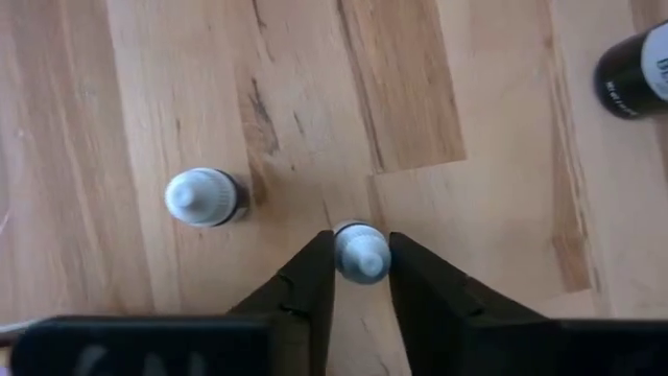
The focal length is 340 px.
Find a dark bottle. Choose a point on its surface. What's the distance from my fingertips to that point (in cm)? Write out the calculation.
Where the fingertips would meet: at (368, 250), depth: about 11.0 cm
Dark bottle: at (631, 69), depth: about 12.8 cm
Ahead = object depth - fingertip depth = 12.8 - 11.0 = 1.8 cm
Right of the fingertips: about 10.3 cm
Down from the fingertips: about -6.6 cm
Straight-line distance = sqrt(ahead^2 + right^2 + down^2) = sqrt(1.8^2 + 10.3^2 + (-6.6)^2) = 12.4 cm
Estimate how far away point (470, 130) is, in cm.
14.0
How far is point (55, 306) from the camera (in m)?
0.124
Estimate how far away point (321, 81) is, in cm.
13.6
